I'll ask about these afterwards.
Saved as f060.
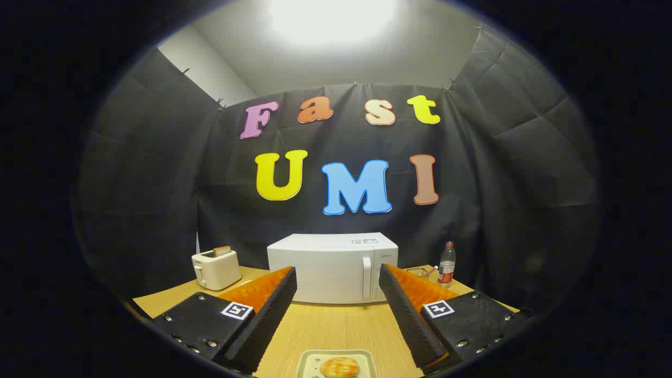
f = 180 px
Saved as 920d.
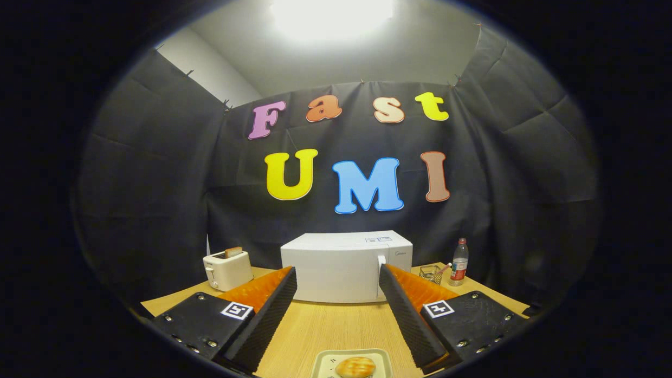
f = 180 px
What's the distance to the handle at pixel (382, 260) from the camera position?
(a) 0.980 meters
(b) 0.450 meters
(b) 0.450 meters
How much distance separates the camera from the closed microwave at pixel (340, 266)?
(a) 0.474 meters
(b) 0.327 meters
(a) 0.474 meters
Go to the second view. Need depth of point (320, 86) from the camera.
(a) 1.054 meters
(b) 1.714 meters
(a) 1.054 meters
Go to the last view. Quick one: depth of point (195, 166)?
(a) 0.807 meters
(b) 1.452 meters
(a) 0.807 meters
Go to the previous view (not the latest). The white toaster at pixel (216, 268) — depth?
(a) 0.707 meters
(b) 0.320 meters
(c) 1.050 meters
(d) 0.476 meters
(d) 0.476 meters
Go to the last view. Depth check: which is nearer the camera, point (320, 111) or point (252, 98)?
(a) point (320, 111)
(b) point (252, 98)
(a) point (320, 111)
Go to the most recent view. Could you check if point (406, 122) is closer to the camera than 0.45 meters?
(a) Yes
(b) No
(b) No
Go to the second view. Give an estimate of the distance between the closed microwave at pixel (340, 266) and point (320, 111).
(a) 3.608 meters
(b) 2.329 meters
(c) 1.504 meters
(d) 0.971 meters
(d) 0.971 meters
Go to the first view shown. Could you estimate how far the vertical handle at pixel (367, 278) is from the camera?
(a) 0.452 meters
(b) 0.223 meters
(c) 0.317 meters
(a) 0.452 meters
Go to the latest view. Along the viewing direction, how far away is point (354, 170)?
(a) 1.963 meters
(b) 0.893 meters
(b) 0.893 meters
